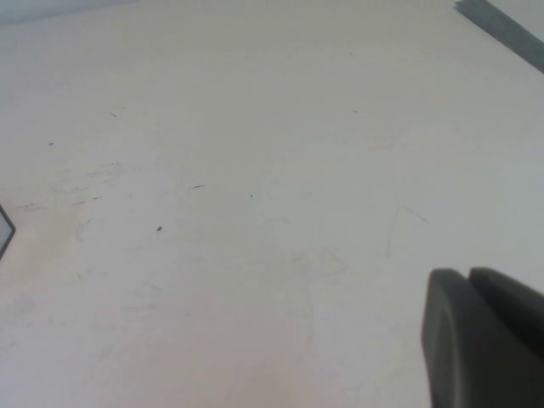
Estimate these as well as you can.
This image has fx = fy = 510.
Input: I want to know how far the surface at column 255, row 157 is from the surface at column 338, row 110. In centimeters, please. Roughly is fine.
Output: 8 cm
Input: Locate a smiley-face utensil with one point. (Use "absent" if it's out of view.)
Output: absent
